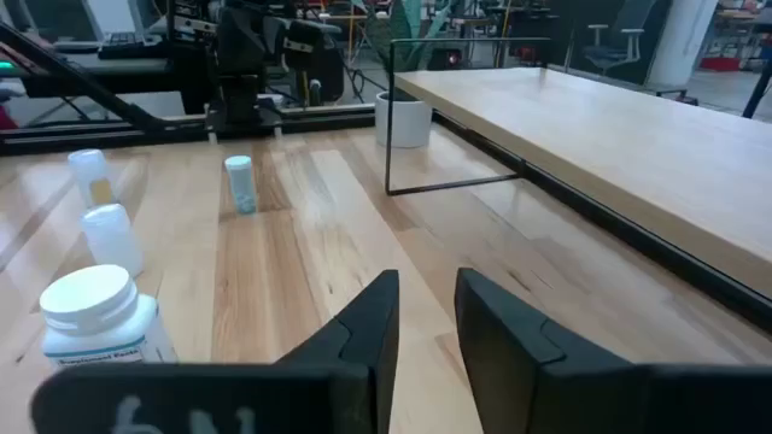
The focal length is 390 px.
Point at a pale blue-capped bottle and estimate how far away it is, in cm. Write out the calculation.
Location: (239, 162)
Endpoints: (236, 156), (249, 213)
Size in the image = √((249 - 236)² + (213 - 156)²) = 58 px
Real size ≈ 6.6 cm
Depth = focal length · real size / size in the image = 390 · 6.6 / 58 = 44.4 cm
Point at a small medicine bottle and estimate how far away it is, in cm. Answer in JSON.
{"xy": [103, 317], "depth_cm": 19.4}
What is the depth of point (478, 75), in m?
0.410
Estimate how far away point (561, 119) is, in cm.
27.0
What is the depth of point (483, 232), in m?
0.421
